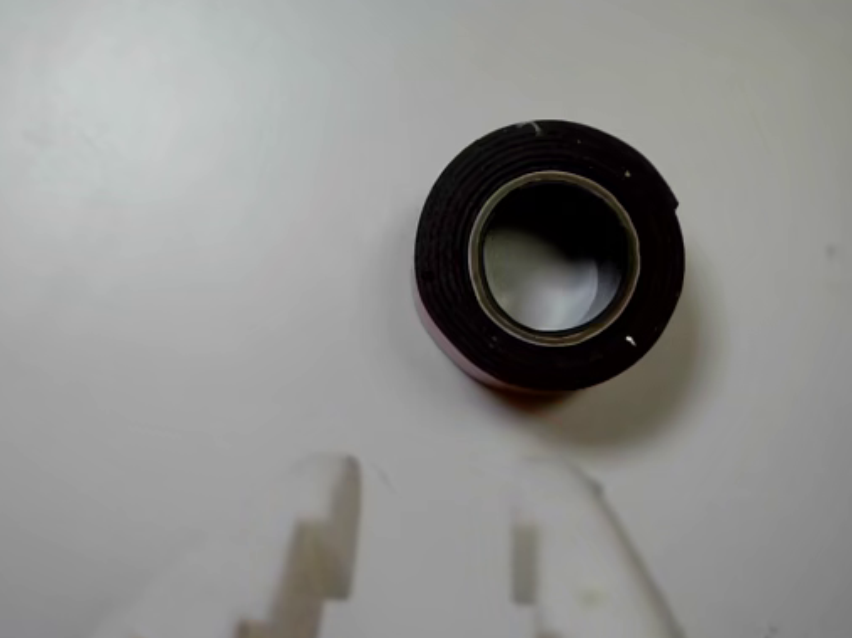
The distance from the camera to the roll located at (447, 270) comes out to 6.0 inches.
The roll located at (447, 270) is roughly 4.0 inches across.
